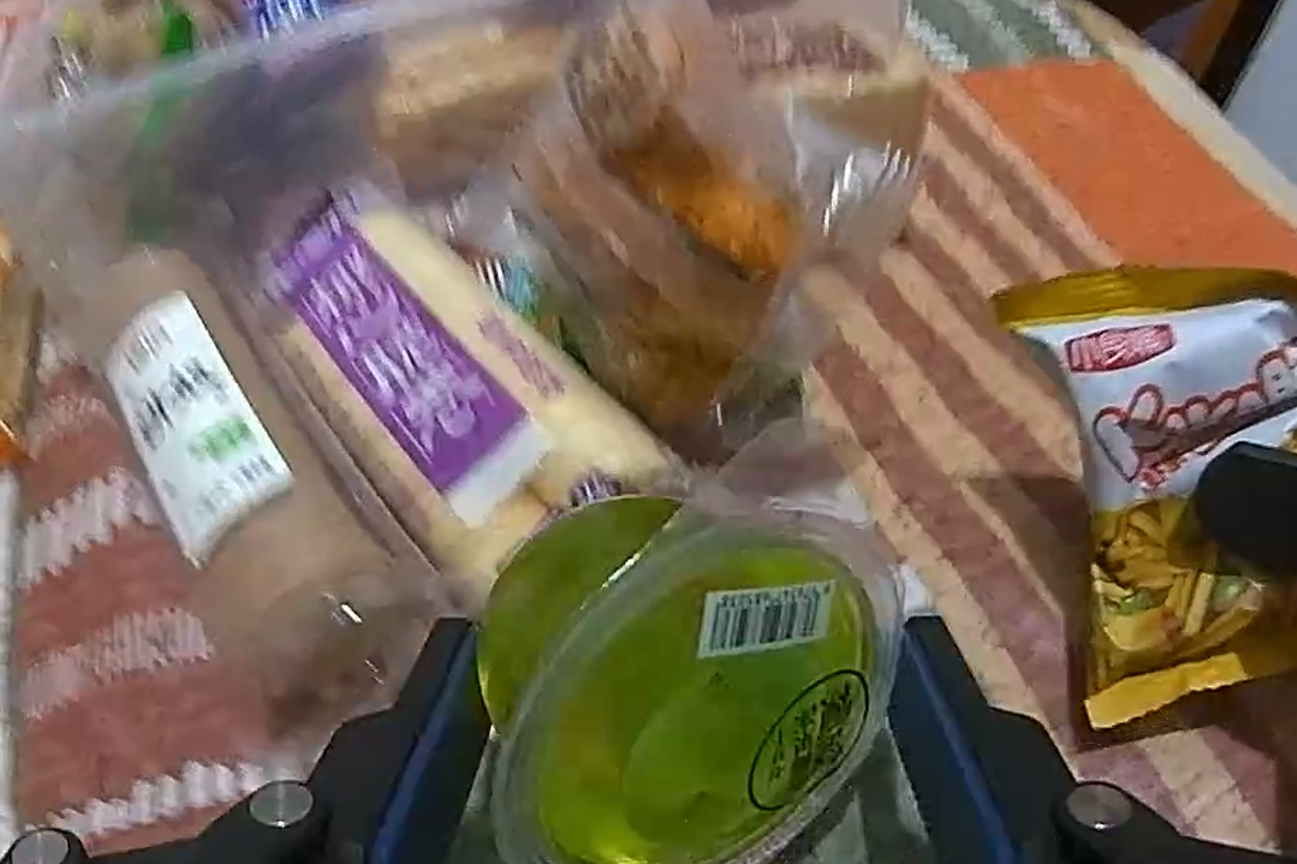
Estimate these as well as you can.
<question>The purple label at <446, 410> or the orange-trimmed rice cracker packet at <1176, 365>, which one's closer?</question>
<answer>The orange-trimmed rice cracker packet.</answer>
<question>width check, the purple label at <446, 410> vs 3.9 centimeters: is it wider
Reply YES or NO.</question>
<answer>NO</answer>
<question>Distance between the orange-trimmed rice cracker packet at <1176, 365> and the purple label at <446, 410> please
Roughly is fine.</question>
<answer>roughly 5 inches</answer>
